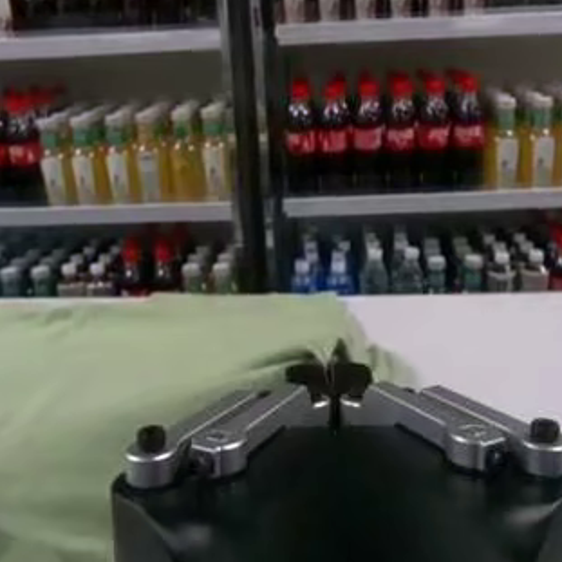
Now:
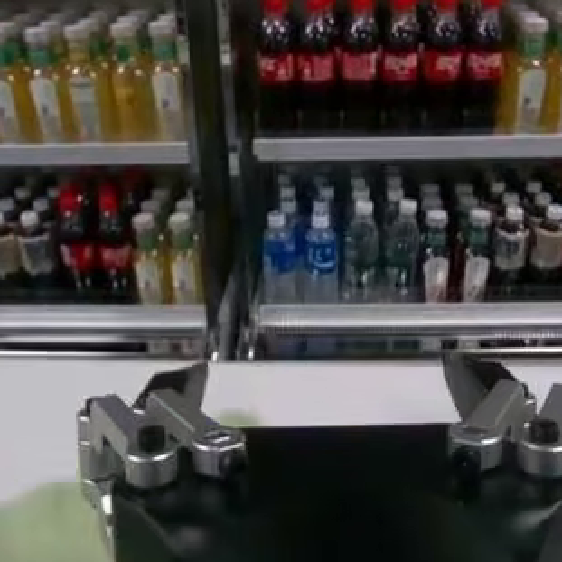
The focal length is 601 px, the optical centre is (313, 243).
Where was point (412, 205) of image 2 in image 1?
[416, 251]
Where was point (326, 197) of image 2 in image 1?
[343, 249]
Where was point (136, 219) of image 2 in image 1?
[185, 267]
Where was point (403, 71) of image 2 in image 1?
[403, 142]
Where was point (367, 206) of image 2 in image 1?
[378, 253]
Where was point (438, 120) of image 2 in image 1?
[433, 180]
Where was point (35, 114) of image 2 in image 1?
[108, 182]
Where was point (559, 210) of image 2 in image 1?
[539, 254]
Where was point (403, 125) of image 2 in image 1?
[405, 185]
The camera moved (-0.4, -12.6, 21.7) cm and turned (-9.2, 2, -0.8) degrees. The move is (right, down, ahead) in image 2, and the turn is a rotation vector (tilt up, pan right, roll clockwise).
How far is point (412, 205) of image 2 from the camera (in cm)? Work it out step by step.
In image 1: (416, 251)
Lens distortion: small
Without the rotation = (416, 251) rotated by (9.2, -2, 0.8) degrees = (396, 155)
Disparity in y = 155 − 205 = -50 px
Pixels from centre = 155 − 243 = -88 px
Depth = (focal length × move down − pixels from centre × move ahead) ÷ disparity = (601 × (-12.6) − (-88) × 21.7) ÷ (-50) = (-7572.6 − (-1909.6)) ÷ (-50) = -5663 ÷ (-50) = 113.3 cm
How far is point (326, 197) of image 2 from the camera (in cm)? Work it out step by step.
In image 1: (343, 249)
Lens distortion: small
Without the rotation = (343, 249) rotated by (9.2, -2, 0.8) degrees = (323, 152)
Disparity in y = 152 − 197 = -45 px
Pixels from centre = 152 − 243 = -91 px
Depth = (focal length × move down − pixels from centre × move ahead) ÷ disparity = (601 × (-12.6) − (-91) × 21.7) ÷ (-45) = (-7572.6 − (-1974.7)) ÷ (-45) = -5597.9 ÷ (-45) = 124.4 cm
